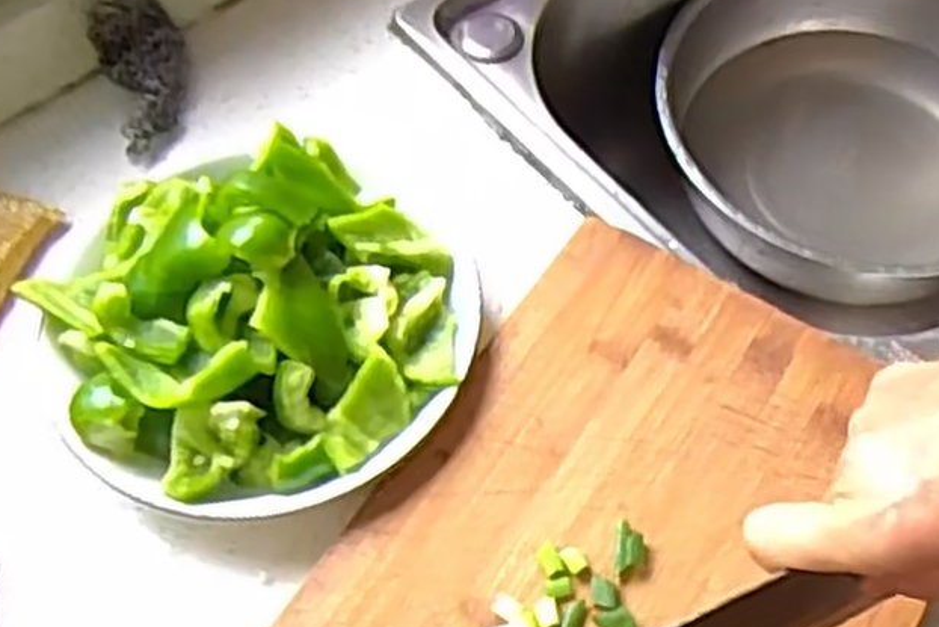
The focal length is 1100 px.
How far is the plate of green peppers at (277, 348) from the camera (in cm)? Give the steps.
Edge pixels: (96, 476), (396, 199)
True span ≈ 18.2 cm
Span in pixels = √((396 - 96)² + (476 - 199)²) = 408 px
Depth = focal length × true span / span in pixels = 1100 × 18.2 / 408 = 49.1 cm
